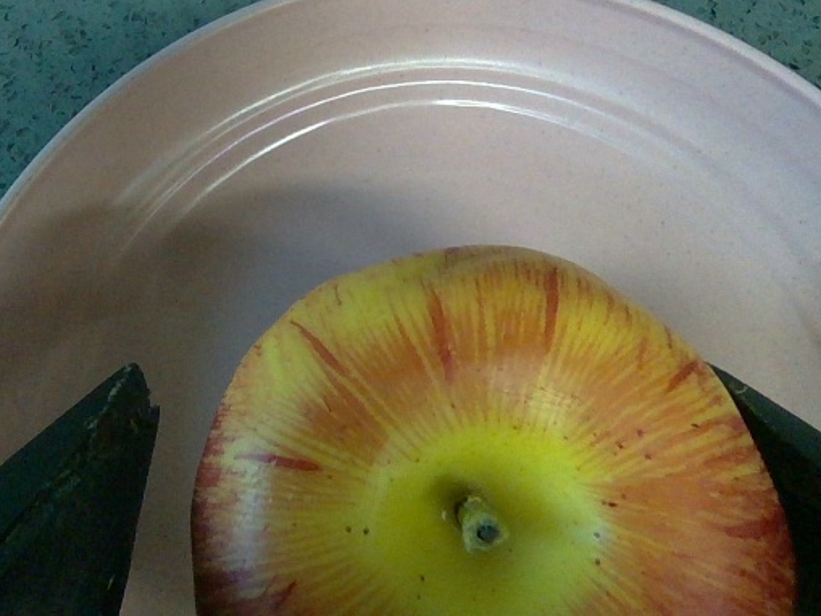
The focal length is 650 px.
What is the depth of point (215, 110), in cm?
13.8
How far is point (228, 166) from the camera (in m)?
0.14
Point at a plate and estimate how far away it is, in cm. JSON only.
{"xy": [354, 123], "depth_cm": 14.7}
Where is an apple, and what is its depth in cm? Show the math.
Location: (465, 431)
Endpoints: (210, 431), (747, 431)
Size in pixels = 747 - 210 = 537 px
Actual size ~ 6.2 cm
Distance = focal length * actual size / size in pixels = 650 * 6.2 / 537 = 7.5 cm
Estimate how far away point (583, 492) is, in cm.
6.8
